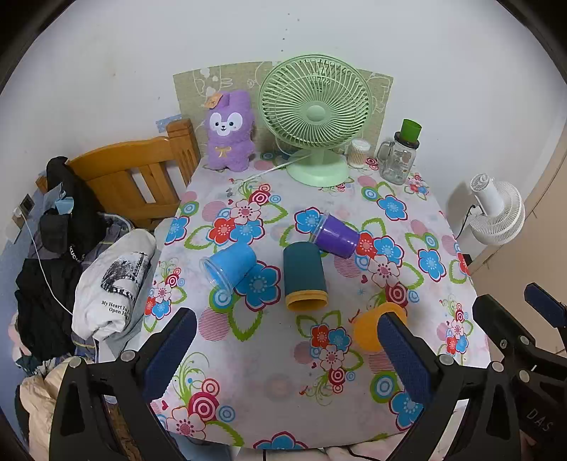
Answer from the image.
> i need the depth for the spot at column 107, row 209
About 73.3 cm
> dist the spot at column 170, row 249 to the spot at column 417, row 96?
About 77.9 cm
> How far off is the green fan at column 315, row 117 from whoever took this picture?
About 34.3 cm
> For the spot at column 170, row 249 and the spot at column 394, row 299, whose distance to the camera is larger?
The spot at column 170, row 249
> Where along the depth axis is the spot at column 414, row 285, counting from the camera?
About 37.6 cm
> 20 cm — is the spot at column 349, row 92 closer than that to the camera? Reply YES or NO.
NO
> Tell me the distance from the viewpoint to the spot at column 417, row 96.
About 43.9 cm
